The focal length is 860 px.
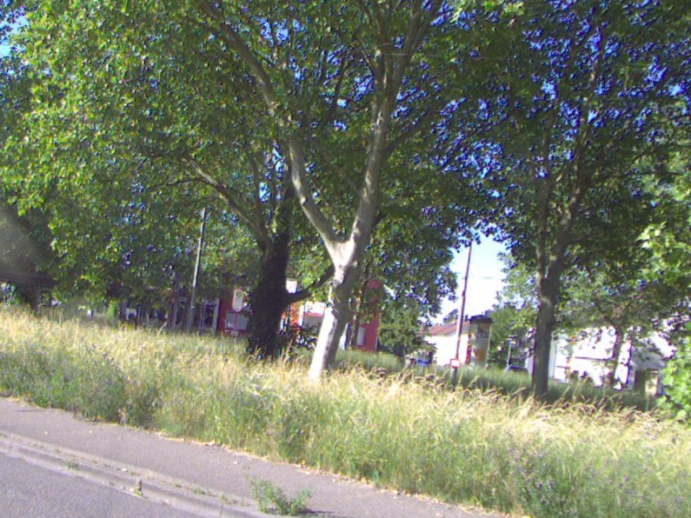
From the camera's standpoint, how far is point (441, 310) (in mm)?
55781

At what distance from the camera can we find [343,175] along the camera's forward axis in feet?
71.0

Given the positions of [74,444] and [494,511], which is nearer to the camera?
[494,511]

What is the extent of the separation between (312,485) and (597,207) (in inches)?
990

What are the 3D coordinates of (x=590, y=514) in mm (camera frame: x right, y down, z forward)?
(2235, 2307, 8407)

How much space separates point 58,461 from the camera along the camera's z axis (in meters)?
8.45

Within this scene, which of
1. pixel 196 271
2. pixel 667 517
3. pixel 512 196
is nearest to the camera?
pixel 667 517

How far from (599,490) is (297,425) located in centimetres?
359

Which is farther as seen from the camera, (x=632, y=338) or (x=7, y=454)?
(x=632, y=338)

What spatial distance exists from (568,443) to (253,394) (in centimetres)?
354

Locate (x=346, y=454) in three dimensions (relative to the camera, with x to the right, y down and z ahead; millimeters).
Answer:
(2, 2065, 9483)

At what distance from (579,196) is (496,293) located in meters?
22.1

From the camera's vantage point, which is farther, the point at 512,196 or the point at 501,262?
the point at 501,262

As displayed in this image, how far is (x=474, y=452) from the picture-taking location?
374 inches

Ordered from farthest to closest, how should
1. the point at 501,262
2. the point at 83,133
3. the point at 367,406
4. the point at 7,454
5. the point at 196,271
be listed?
1. the point at 196,271
2. the point at 501,262
3. the point at 83,133
4. the point at 367,406
5. the point at 7,454

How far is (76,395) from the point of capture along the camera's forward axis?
12.0 metres

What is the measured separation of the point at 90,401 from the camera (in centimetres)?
1161

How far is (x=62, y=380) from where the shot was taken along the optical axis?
11.9 meters

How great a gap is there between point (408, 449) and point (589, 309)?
164 ft

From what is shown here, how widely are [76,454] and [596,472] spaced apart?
518cm

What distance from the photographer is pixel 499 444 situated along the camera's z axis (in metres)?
9.23

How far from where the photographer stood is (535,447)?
915cm

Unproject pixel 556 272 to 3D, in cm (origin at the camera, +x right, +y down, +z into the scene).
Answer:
(688, 51, 3067)
